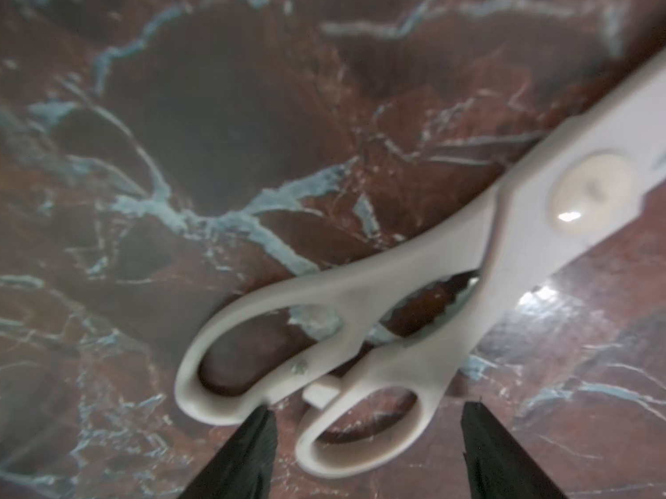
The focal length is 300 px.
the surface at 358,85 depth (cm): 6.0
nearest pick (the surface at 242,313, the surface at 488,240): surface at 488,240
estimated depth of the surface at 174,334 (cm): 9.8
direct distance the surface at 83,360–the surface at 174,334 (cm): 3.6
est. distance the surface at 358,85 to the surface at 488,240 (cm): 4.2
sensor-to-surface at 83,360 distance (cm): 10.8
nearer to lens (the surface at 387,97 / the surface at 383,462): surface at 387,97
point-to-point distance the surface at 387,97–the surface at 383,462 (cm): 11.9
